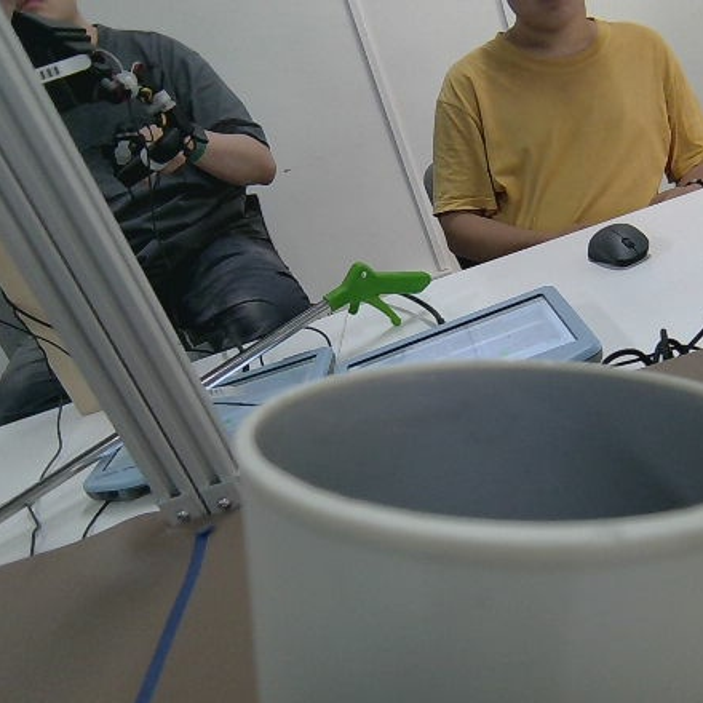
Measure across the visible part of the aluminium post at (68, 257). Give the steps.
Physical span ≈ 6.4 cm
Edges: (27, 280), (119, 231)
Apparent span = √((119 - 27)² + (280 - 231)²) = 104 px
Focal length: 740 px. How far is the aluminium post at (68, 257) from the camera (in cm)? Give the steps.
Depth = focal length · physical span / apparent span = 740 · 6.4 / 104 = 45.5 cm
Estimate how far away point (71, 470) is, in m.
0.902
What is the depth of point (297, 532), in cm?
9.2
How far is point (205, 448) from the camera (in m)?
0.526
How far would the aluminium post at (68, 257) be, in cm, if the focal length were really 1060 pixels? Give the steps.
Depth = focal length · physical span / apparent span = 1060 · 6.4 / 104 = 65.2 cm
